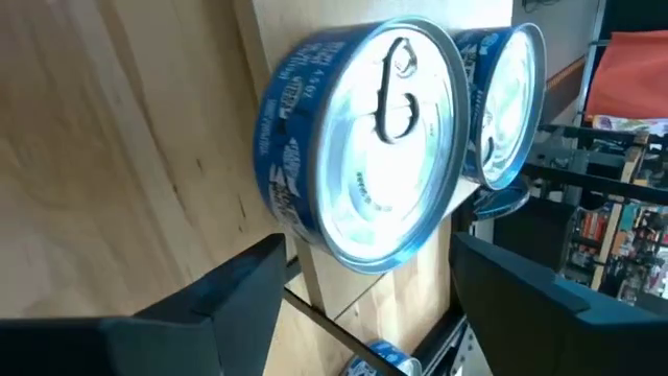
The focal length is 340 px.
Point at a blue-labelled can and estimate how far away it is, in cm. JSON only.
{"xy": [502, 52], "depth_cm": 15.6}
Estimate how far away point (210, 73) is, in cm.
13.9
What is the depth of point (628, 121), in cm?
380.6
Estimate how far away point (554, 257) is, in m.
2.849
